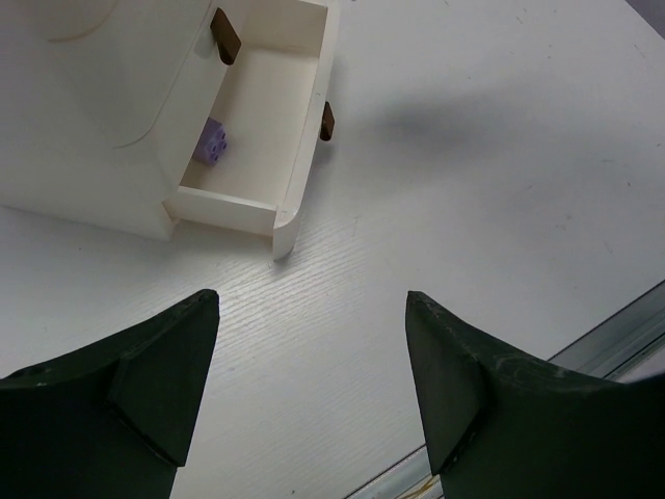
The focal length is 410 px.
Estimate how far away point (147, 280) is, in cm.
36.6
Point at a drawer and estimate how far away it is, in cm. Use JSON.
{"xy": [268, 104], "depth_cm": 44.8}
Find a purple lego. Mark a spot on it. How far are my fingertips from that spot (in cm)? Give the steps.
Where the fingertips would meet: at (309, 299), depth ≈ 14.9 cm
Purple lego: at (211, 146), depth ≈ 38.3 cm
Forward = object depth − fingertip depth = 38.3 − 14.9 = 23.4 cm
Right of the fingertips ≈ -10.1 cm
Down from the fingertips ≈ -11.8 cm
Total distance = √(forward² + right² + down²) = √(23.4² + (-10.1)² + (-11.8)²) = 28.1 cm
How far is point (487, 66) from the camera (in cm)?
51.1
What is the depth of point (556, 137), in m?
0.483
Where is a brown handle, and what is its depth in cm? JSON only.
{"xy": [224, 35], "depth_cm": 31.1}
